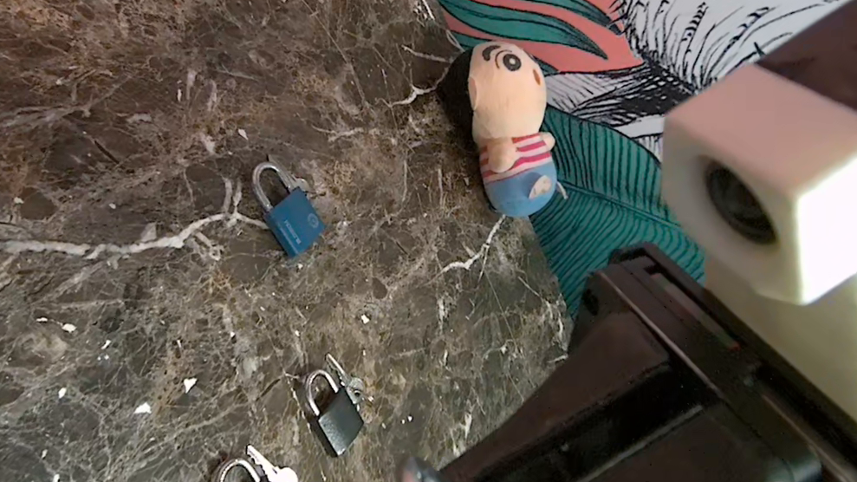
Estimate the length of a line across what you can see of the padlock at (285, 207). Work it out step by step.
Real size ~ 6.6 cm
Edges: (259, 165), (310, 246)
Apparent size = sqrt((310 - 259)**2 + (246 - 165)**2) = 96 px
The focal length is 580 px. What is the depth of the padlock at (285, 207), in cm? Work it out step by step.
Distance = focal length * real size / apparent size = 580 * 6.6 / 96 = 39.9 cm
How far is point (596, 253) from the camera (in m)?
0.740
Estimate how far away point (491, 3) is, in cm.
74.4
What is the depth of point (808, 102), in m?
0.100
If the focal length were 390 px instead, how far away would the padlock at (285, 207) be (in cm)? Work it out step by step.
Distance = focal length * real size / apparent size = 390 * 6.6 / 96 = 26.8 cm
